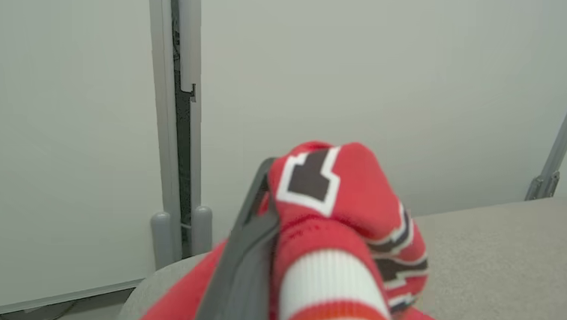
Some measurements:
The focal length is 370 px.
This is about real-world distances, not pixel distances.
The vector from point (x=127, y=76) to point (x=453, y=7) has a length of twenty-five inches.
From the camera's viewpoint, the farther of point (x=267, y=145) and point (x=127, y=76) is point (x=267, y=145).
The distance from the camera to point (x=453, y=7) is twenty-eight inches.
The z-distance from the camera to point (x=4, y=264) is twenty-six inches.
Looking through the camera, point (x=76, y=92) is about twenty-three inches away.
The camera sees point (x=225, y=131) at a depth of twenty-seven inches.
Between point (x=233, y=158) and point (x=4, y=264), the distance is eighteen inches.
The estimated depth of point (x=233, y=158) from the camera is twenty-nine inches.
